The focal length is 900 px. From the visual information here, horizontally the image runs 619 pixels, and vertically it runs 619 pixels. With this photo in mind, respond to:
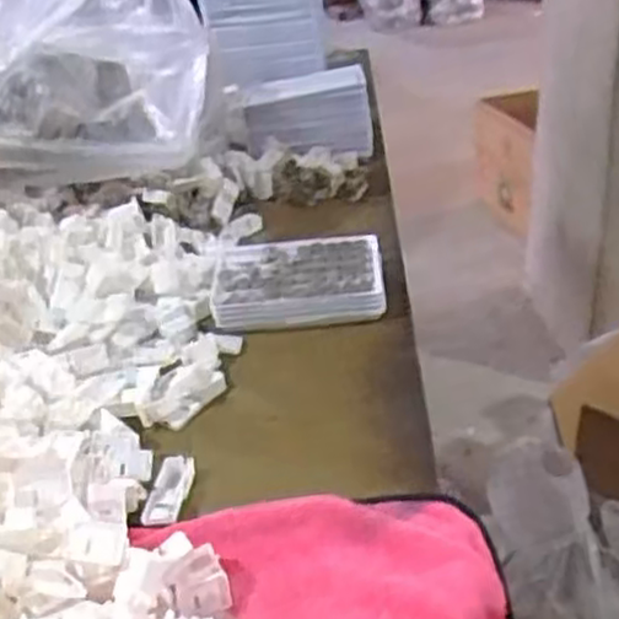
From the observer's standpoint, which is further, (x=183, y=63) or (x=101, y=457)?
(x=183, y=63)

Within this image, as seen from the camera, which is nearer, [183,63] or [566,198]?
[183,63]

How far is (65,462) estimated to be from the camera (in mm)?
486

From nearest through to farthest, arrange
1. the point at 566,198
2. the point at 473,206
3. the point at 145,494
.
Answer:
1. the point at 145,494
2. the point at 566,198
3. the point at 473,206

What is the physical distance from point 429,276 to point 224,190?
1.425 m

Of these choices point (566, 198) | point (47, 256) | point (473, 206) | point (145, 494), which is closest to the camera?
point (145, 494)

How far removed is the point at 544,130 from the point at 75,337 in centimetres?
152.6

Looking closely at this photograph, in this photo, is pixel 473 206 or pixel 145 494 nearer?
pixel 145 494

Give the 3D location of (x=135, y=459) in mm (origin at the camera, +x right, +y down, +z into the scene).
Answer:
(-104, 90, 537)

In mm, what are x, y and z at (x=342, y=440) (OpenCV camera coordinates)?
(21, 83, 561)

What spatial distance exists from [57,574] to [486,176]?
6.999 ft

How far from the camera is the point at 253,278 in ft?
2.307

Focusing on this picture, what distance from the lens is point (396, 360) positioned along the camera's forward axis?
0.640 metres

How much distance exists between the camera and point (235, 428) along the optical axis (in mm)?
586

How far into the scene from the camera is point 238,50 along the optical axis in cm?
103.2

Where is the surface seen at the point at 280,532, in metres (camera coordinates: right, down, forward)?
(-0.016, 0.123, 0.488)

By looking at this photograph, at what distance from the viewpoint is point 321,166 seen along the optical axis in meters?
0.926

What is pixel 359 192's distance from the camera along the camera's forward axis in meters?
0.894

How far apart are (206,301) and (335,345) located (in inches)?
4.59

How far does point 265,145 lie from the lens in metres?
0.924

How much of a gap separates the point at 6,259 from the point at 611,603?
84.1 centimetres

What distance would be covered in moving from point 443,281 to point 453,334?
0.197 meters

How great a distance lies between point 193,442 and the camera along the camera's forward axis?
1.881 ft
